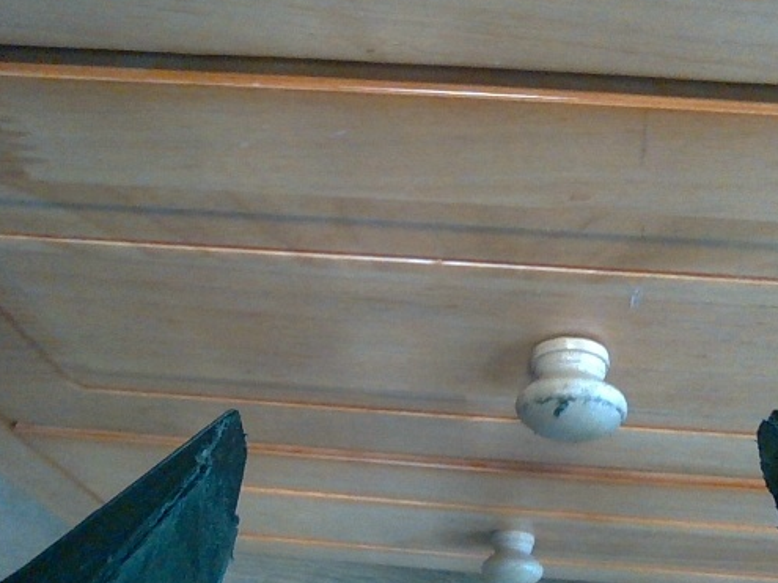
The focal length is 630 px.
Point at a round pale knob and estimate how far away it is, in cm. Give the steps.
Position in the image: (510, 569)
Edges: (486, 560), (536, 560)
Span in pixels = 536 - 486 = 50 px
Actual span ≈ 2.1 cm
Depth = focal length · actual span / span in pixels = 630 · 2.1 / 50 = 26.5 cm
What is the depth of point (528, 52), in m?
0.090
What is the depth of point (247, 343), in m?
0.159
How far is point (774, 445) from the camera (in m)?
0.095
